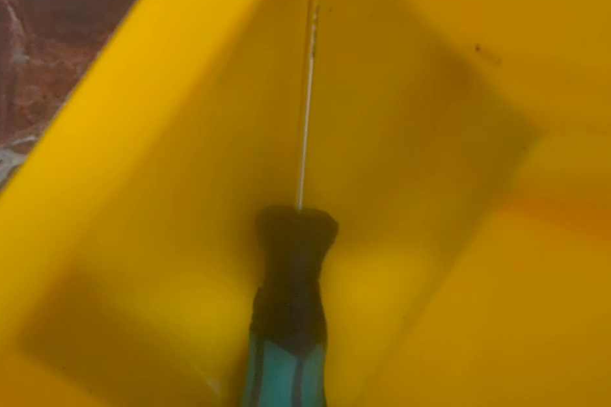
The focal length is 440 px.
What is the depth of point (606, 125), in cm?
11.6
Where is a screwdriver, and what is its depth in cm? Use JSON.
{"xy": [282, 400], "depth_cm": 11.1}
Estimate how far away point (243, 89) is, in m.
0.12
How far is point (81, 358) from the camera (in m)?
0.13
